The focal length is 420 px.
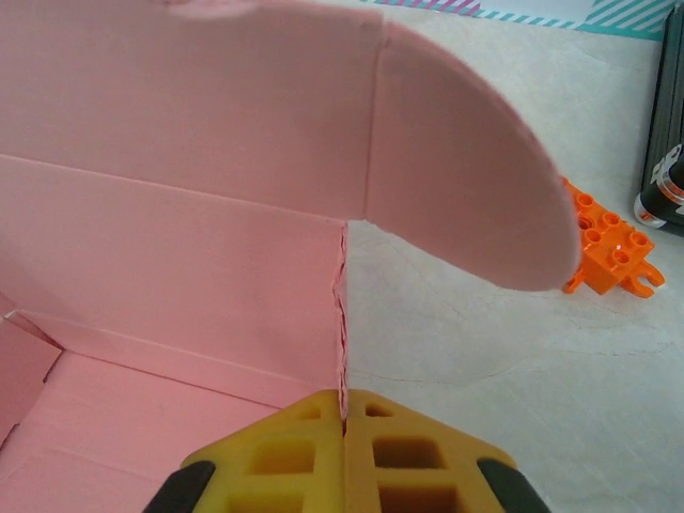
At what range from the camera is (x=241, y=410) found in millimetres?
191

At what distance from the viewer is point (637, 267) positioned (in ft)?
0.698

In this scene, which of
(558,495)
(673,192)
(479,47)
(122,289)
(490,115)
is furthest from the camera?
(479,47)

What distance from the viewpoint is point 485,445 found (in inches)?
2.61

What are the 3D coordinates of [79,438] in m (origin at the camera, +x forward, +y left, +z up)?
(0.189, 0.117, -0.082)

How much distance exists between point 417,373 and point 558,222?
0.149 m

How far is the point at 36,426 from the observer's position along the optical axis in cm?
19.3

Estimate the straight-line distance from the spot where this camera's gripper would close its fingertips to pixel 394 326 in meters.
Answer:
0.126

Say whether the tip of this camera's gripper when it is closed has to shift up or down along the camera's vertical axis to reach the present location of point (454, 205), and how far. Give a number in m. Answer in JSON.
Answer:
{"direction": "up", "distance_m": 0.044}

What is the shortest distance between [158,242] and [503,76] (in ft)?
0.953

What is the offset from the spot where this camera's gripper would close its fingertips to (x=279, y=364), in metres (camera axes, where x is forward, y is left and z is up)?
(0.057, 0.022, -0.003)

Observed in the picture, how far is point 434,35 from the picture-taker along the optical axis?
1.082 feet

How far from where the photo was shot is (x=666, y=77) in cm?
26.9

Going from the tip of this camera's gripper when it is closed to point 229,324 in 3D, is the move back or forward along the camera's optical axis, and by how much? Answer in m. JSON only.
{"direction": "forward", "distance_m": 0.043}

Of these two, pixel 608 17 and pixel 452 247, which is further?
pixel 608 17

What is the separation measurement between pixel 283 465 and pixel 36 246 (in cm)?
10.8

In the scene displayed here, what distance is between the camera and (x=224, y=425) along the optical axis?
7.40 inches

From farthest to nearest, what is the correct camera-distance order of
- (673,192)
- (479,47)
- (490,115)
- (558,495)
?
(479,47)
(673,192)
(558,495)
(490,115)

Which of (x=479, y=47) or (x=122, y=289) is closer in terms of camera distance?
(x=122, y=289)

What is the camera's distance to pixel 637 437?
0.188 metres

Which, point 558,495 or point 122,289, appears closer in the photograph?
point 122,289

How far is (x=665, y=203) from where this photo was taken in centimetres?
21.7

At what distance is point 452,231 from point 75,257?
0.113 meters

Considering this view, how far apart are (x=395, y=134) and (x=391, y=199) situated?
0.014 m

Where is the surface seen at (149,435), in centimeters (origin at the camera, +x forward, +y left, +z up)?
(18.8, 8.5, -8.0)

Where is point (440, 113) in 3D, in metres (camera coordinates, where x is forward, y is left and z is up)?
(0.061, -0.015, 0.021)

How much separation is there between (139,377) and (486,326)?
0.173m
